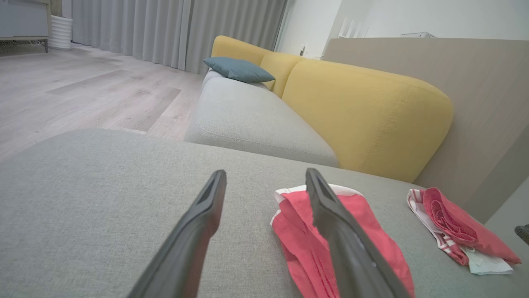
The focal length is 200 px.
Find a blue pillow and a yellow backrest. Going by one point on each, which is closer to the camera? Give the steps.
Blue pillow: at (237, 69), depth ~ 162.7 cm
Yellow backrest: at (379, 114), depth ~ 69.3 cm
Compare the depths: 69.3 < 162.7
Answer: yellow backrest
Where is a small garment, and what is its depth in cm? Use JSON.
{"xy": [306, 245], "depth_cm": 21.6}
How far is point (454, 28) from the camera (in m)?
1.01
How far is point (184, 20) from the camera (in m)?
3.08
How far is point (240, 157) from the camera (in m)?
0.45
